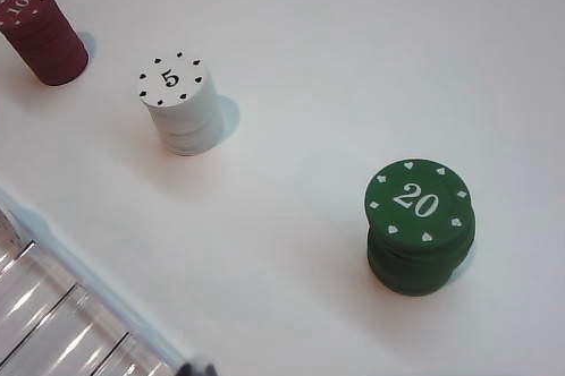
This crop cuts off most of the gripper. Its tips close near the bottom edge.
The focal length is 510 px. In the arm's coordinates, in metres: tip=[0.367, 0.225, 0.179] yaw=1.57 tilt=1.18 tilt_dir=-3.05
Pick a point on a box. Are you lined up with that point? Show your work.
Box: pixel (82, 338)
Spot straight below the gripper: below the image
Offset right in the image: about -0.103 m
Offset up in the image: about 0.052 m
Image right, in the arm's axes = (cos(yaw), sin(yaw)) = (cos(1.57), sin(1.57)) = (0.001, 1.000)
Image up, in the arm's axes = (-sin(yaw), cos(yaw)) = (-1.000, 0.001)
Move = offset right * image right + offset up * image up = -0.103 * (0.001, 1.000) + 0.052 * (-1.000, 0.001) = (-0.052, -0.103) m
Target = tip + move = (0.367, 0.225) + (-0.052, -0.103) = (0.315, 0.122) m
Length of the move = sqrt((-0.052)^2 + (-0.103)^2) = 0.115 m
Lined up (within 0.02 m)? 0.115 >= 0.02, so no
